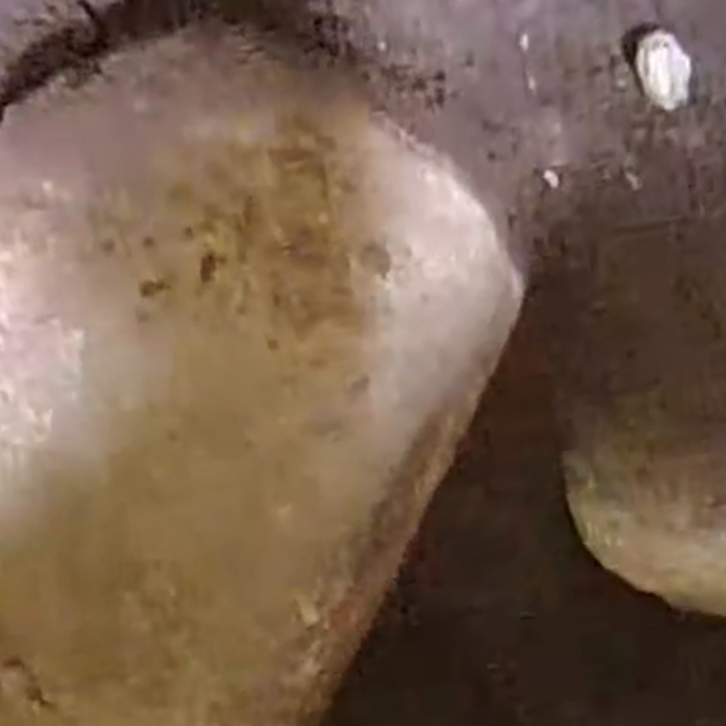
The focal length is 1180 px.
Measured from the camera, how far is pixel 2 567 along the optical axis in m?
0.450

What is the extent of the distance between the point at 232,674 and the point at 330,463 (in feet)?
0.320

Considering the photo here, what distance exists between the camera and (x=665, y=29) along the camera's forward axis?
0.535 metres

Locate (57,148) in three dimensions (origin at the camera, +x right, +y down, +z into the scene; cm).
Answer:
(-10.6, -7.2, 43.0)

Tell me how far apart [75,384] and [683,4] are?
303 millimetres

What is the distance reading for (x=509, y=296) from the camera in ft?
1.525

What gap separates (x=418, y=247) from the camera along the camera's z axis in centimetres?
42.1

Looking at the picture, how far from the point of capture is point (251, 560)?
1.371 feet

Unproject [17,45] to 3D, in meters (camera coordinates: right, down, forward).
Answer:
(-0.139, -0.124, 0.506)

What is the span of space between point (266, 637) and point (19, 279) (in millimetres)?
155

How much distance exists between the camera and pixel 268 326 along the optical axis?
1.306 ft

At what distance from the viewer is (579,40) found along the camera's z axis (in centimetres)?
55.1

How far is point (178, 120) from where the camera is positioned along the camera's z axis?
0.416 metres

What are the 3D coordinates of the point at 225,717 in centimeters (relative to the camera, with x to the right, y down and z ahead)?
(-5.4, 13.8, 44.5)

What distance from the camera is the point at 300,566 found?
0.420 metres
